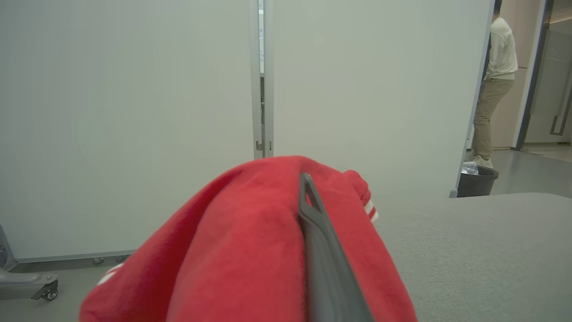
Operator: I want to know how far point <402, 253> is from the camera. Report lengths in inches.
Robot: 16
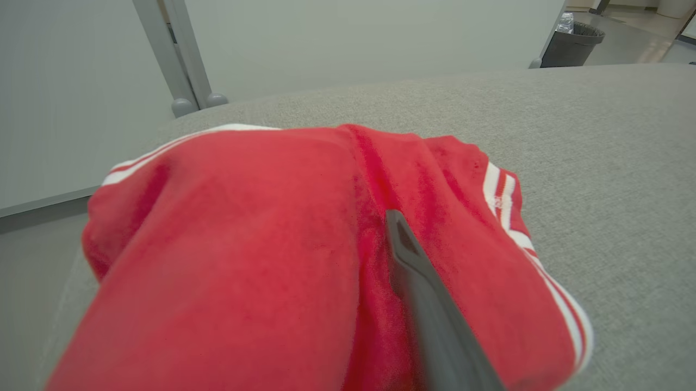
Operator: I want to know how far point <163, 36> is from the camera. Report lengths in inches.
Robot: 18
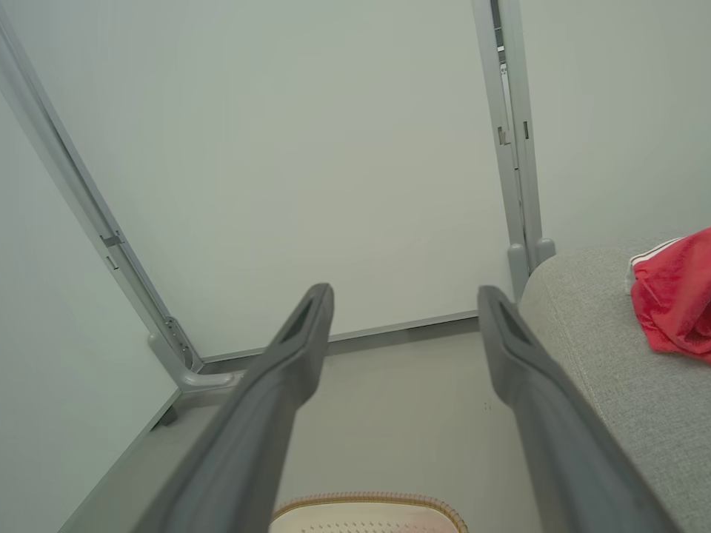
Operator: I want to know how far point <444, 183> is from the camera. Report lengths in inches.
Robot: 31
